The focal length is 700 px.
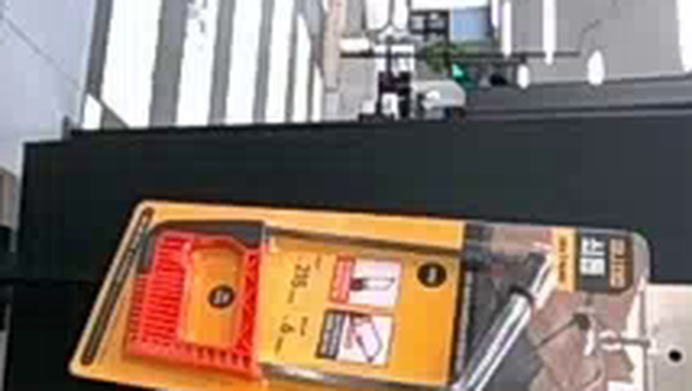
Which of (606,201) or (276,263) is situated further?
(606,201)

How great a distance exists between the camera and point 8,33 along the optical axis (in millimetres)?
1432

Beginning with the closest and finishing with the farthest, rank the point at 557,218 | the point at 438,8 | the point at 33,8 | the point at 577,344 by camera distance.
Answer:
1. the point at 577,344
2. the point at 557,218
3. the point at 33,8
4. the point at 438,8

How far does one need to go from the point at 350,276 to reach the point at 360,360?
4.6 cm

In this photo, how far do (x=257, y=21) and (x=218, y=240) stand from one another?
308.0cm

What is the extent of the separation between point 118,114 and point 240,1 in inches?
49.67

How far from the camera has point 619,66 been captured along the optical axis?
387.9 cm

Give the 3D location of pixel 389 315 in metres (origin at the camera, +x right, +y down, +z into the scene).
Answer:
(0.020, 0.059, 0.350)

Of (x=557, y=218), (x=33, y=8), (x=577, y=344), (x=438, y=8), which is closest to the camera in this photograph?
(x=577, y=344)

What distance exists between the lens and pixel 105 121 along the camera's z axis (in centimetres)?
185.7

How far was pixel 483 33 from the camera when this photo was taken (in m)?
5.329

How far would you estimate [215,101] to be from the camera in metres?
2.723

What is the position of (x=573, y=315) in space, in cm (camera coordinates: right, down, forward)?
(10.5, 5.7, 34.6)

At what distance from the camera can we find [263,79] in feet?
11.190

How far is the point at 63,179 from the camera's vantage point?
495 mm

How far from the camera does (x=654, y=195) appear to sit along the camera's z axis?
0.451m

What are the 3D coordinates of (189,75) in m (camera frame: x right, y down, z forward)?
(-0.553, -0.419, 2.434)

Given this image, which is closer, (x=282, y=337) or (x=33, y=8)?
(x=282, y=337)

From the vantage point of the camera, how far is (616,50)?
153.92 inches

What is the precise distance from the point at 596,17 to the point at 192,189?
4.030 metres

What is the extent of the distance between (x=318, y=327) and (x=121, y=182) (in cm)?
21.8

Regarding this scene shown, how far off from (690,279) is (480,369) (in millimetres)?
176
